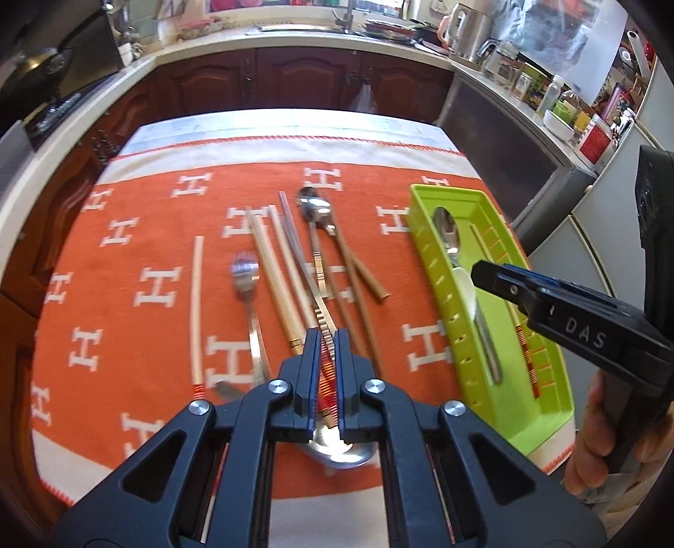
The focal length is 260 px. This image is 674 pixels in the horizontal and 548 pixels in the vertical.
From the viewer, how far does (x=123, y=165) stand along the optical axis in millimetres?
312

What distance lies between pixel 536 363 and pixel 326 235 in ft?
0.923

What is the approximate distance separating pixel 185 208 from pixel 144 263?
0.085 m

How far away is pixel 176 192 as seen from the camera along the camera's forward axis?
288mm

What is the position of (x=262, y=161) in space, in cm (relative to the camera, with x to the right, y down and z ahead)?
(-9.5, -14.8, 33.8)

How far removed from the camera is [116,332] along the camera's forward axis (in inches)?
7.24

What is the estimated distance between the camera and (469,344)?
0.194 meters

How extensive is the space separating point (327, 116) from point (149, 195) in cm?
34.7

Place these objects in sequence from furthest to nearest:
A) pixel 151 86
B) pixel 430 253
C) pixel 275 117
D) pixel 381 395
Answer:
pixel 151 86
pixel 275 117
pixel 430 253
pixel 381 395

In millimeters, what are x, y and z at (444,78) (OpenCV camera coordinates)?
(481, -789, 800)

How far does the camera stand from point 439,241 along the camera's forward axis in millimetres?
237

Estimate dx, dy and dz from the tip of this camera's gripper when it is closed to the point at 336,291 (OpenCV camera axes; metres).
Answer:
(0.007, -0.012, 0.108)

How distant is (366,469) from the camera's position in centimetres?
15.8

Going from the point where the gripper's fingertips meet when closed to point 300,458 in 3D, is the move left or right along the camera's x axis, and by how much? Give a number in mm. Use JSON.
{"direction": "left", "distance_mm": 23}

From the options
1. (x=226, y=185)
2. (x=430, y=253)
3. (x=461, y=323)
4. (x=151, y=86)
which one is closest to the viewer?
(x=461, y=323)

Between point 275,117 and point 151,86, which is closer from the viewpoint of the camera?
point 275,117

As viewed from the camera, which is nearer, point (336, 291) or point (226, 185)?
point (336, 291)

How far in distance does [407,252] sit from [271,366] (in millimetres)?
184

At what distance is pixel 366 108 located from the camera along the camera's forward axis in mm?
905

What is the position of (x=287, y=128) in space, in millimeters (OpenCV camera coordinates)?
(-72, -236, 398)

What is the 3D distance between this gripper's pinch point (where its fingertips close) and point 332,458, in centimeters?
9.6

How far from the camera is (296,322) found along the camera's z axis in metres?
0.213

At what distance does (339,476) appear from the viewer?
15.3 cm

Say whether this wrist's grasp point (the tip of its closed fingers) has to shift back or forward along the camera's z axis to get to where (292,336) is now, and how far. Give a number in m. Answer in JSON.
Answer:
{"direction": "forward", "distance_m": 0.076}

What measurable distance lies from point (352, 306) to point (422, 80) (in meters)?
1.049

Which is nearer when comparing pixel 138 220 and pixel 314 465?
pixel 314 465

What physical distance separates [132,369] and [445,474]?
24.5 centimetres
